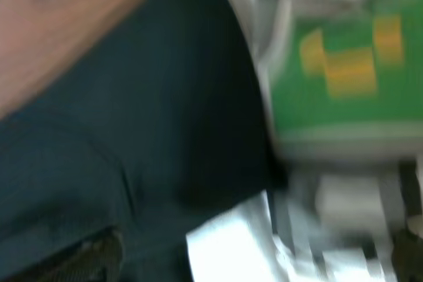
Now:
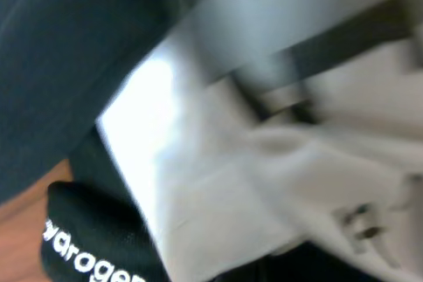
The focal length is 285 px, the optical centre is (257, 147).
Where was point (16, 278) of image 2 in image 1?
out of view
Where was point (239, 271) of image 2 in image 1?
on the gripper
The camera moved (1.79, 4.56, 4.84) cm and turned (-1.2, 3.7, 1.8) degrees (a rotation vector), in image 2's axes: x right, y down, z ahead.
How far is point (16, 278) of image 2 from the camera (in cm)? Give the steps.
Match in image 1: out of view, so can't triangulate
Estimated depth ≈ 14.0 cm
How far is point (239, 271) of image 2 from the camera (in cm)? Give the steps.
Match in image 1: it moves with the camera, so can't triangulate
Estimated depth ≈ 6.5 cm
